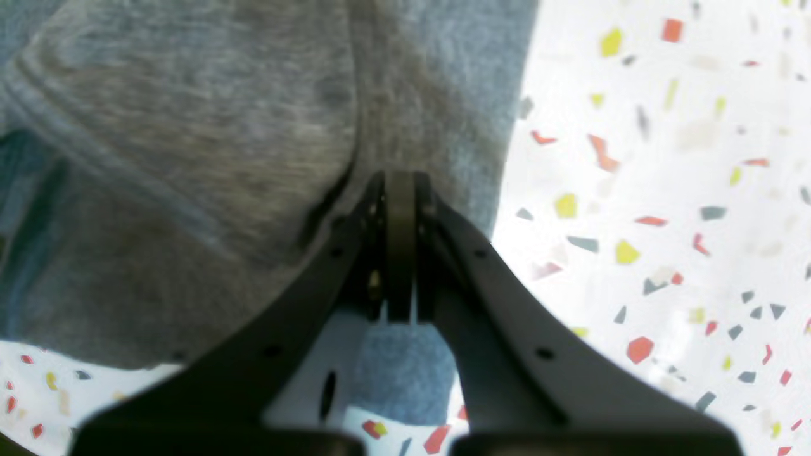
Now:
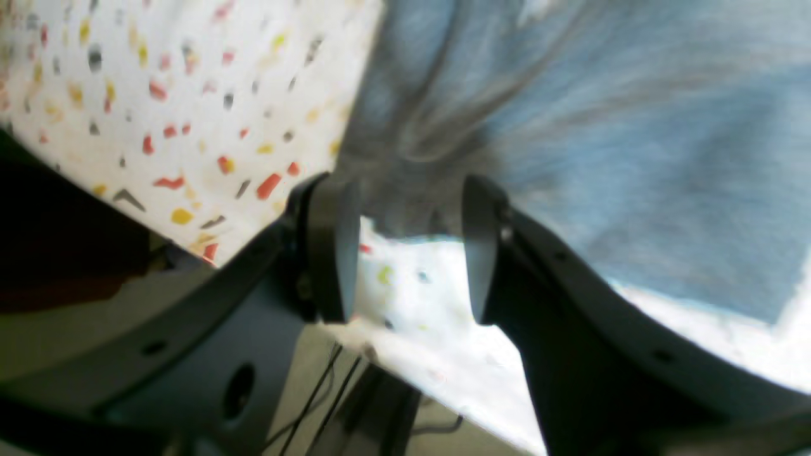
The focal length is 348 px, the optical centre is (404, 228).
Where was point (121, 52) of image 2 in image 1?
out of view
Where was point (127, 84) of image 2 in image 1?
out of view
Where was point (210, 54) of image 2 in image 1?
out of view
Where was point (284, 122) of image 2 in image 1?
out of view
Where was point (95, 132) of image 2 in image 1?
out of view
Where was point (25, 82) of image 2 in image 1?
out of view
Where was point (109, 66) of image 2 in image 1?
out of view
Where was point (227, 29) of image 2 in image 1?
out of view
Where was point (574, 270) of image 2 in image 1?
on the gripper
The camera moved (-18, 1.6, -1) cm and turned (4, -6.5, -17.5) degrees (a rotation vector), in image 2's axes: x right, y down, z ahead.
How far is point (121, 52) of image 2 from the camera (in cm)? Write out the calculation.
In image 1: out of view, so can't triangulate
Estimated depth ≈ 23.2 cm
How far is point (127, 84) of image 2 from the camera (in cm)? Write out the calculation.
In image 1: out of view, so can't triangulate
Estimated depth ≈ 23.3 cm
